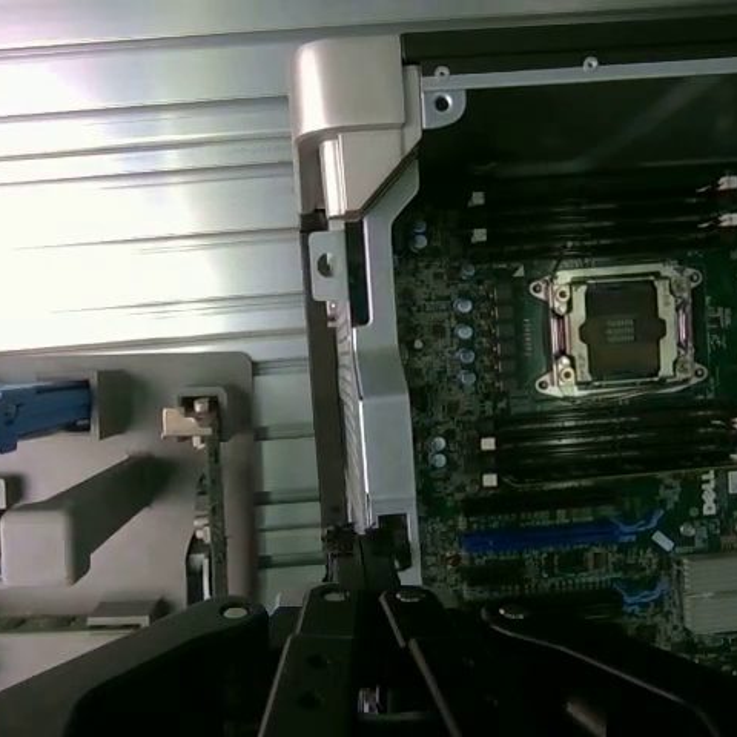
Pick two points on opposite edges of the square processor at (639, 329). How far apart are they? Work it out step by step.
True size: about 8.3 cm
Endpoints: (548, 335), (691, 326)
Apparent size = sqrt((691 - 548)^2 + (335 - 326)^2) = 143 px
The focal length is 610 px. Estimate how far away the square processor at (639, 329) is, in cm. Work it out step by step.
Depth = focal length * true size / apparent size = 610 * 8.3 / 143 = 35.4 cm
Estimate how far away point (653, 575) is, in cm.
35.3
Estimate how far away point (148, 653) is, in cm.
8.8
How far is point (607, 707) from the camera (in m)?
0.087
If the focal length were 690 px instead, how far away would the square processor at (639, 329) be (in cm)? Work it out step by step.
Depth = focal length * true size / apparent size = 690 * 8.3 / 143 = 40.0 cm
